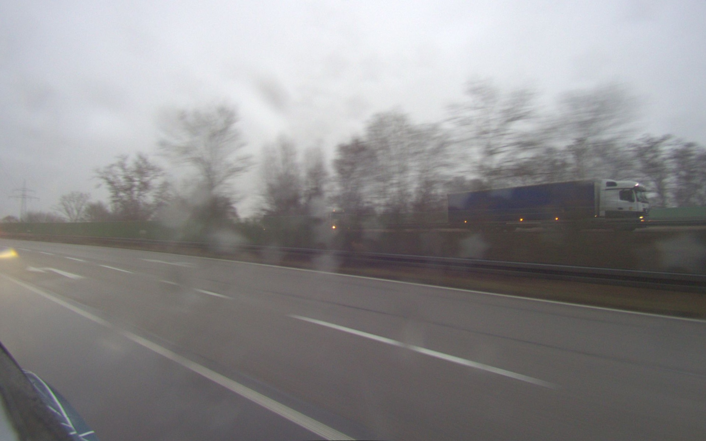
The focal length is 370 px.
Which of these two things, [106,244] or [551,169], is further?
[106,244]

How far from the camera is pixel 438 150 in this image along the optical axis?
26.4 meters

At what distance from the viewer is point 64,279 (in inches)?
419

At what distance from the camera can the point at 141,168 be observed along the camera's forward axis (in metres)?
38.5

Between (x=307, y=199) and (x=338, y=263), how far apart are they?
80.3 feet

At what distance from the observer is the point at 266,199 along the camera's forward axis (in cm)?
3323

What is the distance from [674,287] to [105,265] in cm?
1720

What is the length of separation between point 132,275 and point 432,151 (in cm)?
2205

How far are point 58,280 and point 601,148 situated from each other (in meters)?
23.1

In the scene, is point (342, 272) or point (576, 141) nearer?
point (342, 272)

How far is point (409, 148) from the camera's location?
3042 centimetres

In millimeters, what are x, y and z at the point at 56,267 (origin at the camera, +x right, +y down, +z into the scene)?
(-11229, 1797, 14143)

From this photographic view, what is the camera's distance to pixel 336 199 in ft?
122

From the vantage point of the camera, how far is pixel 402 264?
10.4 metres

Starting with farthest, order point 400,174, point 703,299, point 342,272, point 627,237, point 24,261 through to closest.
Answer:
point 400,174
point 627,237
point 24,261
point 342,272
point 703,299

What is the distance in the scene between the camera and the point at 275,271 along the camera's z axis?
1202 centimetres

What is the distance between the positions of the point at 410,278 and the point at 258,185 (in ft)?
91.7

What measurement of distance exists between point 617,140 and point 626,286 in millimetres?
13944

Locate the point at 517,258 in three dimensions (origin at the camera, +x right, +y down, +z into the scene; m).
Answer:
(3.88, 0.87, 8.40)

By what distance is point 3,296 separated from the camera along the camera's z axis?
7.99 meters

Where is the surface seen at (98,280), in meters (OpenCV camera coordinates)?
(-6.95, 1.66, 10.24)

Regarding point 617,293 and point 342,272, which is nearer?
point 617,293

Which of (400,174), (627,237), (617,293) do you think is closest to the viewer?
(617,293)
